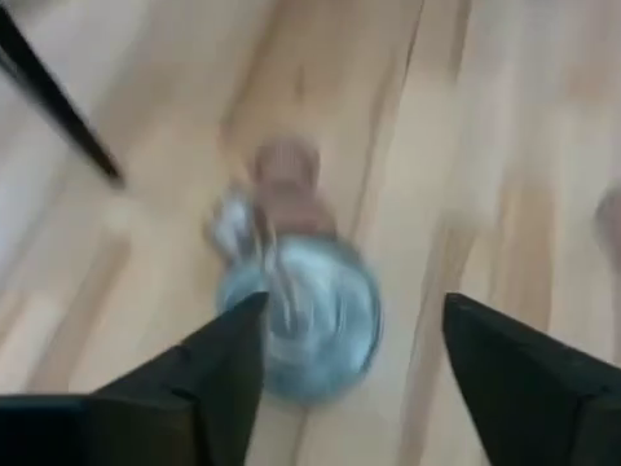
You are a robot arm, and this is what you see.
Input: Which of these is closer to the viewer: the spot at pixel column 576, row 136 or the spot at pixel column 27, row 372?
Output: The spot at pixel column 27, row 372.
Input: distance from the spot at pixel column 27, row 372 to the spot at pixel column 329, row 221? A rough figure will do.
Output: ~196 mm.
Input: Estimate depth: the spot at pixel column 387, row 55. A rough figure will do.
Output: ~304 mm.
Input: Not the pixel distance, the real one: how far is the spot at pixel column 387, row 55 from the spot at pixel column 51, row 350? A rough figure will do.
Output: ~292 mm.
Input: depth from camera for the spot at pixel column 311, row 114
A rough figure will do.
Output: ~289 mm.
